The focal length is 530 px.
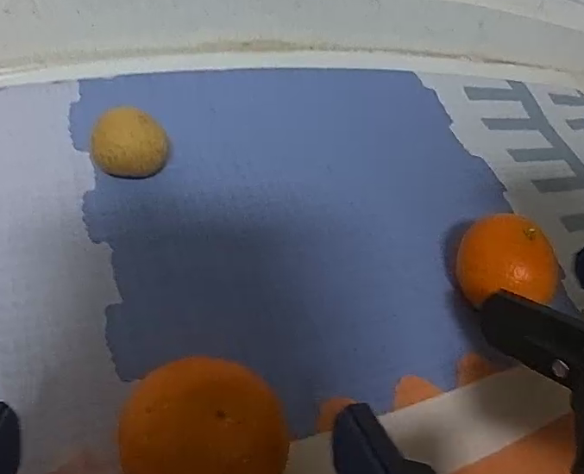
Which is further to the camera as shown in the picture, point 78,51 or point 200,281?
point 78,51

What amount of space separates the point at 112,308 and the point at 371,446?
0.318 ft

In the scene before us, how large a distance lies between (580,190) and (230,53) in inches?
8.38

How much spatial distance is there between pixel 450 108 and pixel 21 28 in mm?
233

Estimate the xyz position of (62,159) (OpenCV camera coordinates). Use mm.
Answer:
(-89, -32, 194)

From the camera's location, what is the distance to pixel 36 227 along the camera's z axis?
0.559 feet

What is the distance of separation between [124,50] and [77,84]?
0.136 feet

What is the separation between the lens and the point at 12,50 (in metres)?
0.225

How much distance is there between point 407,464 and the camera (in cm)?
9.0

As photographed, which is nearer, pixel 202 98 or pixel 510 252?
pixel 510 252

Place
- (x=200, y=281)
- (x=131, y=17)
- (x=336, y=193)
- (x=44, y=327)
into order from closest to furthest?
(x=44, y=327) < (x=200, y=281) < (x=336, y=193) < (x=131, y=17)

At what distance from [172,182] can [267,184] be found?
0.038 metres

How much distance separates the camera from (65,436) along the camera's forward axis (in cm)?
12.7

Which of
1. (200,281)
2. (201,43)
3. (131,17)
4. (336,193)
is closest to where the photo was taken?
(200,281)

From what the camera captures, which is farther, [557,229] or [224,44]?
[224,44]

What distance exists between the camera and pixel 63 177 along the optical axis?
0.189 meters

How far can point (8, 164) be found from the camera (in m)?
0.186

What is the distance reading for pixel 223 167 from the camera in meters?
0.212

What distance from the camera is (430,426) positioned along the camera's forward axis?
0.159 meters

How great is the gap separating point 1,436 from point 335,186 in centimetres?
16.4

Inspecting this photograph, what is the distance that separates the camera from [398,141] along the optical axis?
0.836ft

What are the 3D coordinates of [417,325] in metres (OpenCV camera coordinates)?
(0.045, 0.030, 0.184)

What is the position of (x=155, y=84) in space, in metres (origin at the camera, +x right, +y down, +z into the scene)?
(-0.062, -0.072, 0.237)
